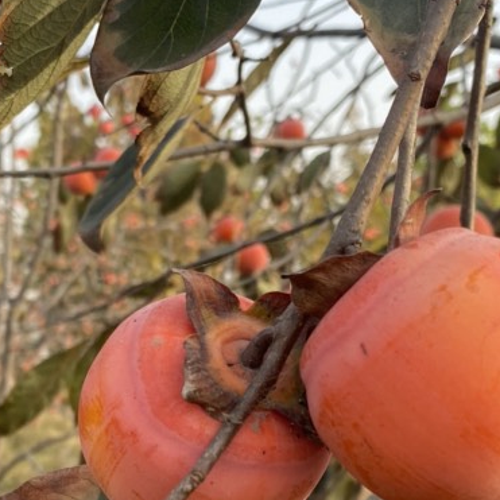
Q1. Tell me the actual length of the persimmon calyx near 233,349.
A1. 44 mm

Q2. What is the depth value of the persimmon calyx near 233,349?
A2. 298 mm

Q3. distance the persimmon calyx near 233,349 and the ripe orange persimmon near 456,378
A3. 53 mm

